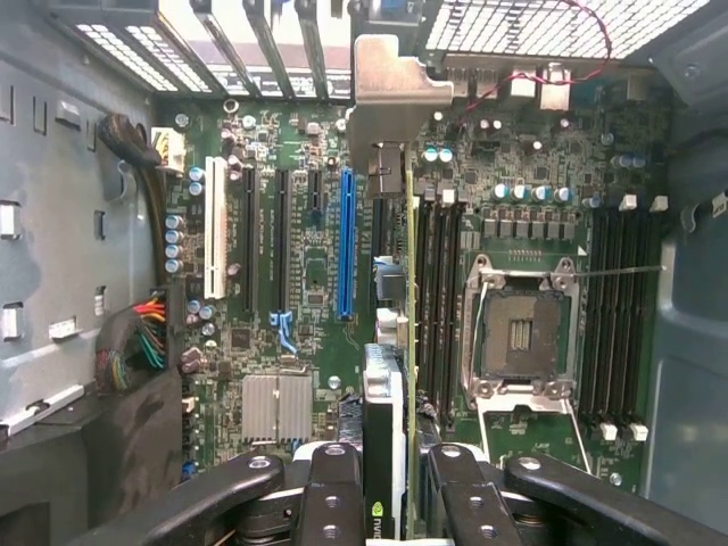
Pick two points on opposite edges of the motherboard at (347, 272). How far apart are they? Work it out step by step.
Real span ≈ 31.5 cm
Opposite edges: (172, 264), (655, 287)
Apparent span = √((655 - 172)² + (287 - 264)²) = 484 px
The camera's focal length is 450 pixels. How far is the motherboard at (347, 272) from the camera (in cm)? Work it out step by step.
Distance = focal length × real span / apparent span = 450 × 31.5 / 484 = 29.3 cm
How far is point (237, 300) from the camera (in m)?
0.289
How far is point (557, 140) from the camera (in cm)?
28.6
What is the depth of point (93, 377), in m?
0.221
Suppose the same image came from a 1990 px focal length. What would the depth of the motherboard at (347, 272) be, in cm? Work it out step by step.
Distance = focal length × real span / apparent span = 1990 × 31.5 / 484 = 129.5 cm
